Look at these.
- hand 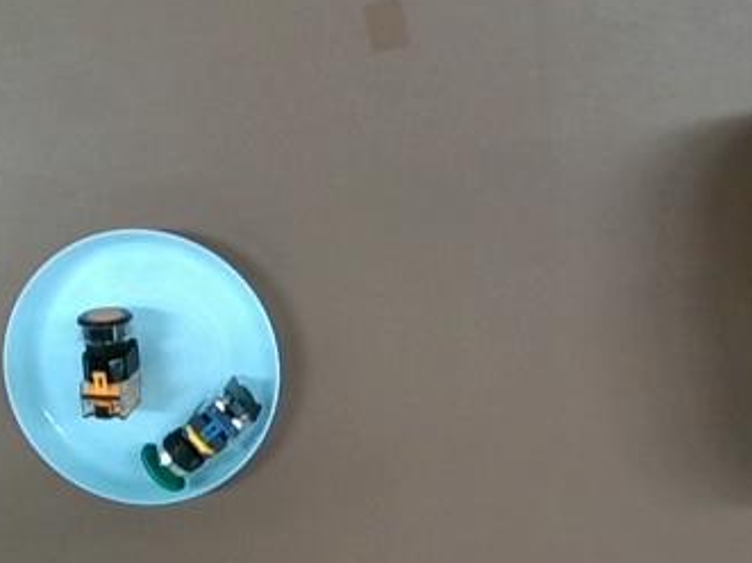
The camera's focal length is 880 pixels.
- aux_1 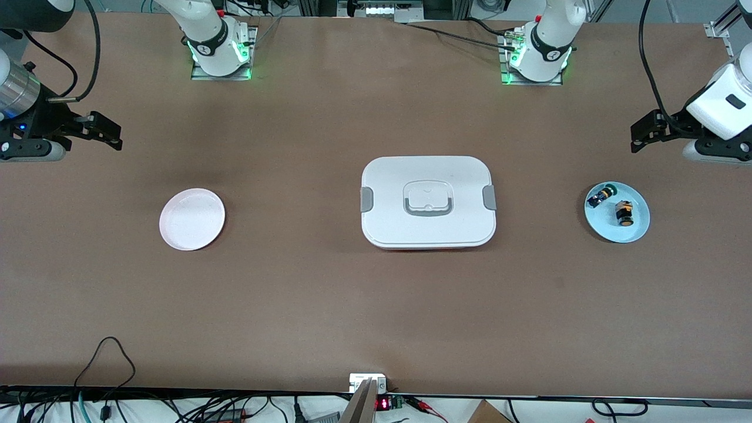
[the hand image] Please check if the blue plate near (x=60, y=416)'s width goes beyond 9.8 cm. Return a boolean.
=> true
